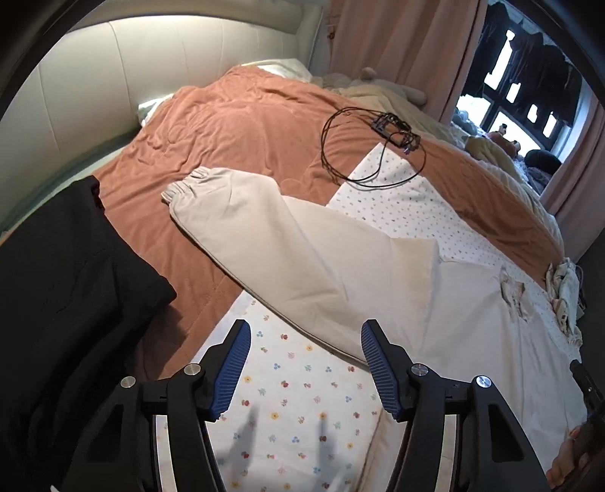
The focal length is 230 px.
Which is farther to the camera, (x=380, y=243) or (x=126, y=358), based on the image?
(x=380, y=243)

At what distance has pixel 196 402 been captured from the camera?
5.9cm

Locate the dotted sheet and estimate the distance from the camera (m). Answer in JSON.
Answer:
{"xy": [303, 386], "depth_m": 0.205}

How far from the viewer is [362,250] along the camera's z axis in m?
0.367

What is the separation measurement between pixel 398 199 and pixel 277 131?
1.060 ft

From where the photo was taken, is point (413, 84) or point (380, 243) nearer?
point (380, 243)

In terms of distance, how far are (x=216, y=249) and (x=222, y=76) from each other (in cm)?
72.5

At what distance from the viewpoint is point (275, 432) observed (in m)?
0.168

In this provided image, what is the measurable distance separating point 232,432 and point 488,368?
1.258 feet

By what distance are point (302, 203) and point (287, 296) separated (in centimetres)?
19.4

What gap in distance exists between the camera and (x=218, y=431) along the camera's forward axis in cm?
15.4

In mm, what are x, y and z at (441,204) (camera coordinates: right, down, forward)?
(380, -161, 547)

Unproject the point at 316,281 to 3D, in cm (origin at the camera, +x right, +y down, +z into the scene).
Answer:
(1.6, 2.4, 29.7)

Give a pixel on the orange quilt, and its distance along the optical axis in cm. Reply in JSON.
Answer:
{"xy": [235, 125], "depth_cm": 41.9}

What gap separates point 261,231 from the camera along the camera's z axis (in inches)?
12.54

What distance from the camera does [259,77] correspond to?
569mm

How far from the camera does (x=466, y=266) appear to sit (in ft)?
1.382

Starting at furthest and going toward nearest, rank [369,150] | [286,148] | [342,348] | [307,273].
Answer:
1. [369,150]
2. [286,148]
3. [307,273]
4. [342,348]

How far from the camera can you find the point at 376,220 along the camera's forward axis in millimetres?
442
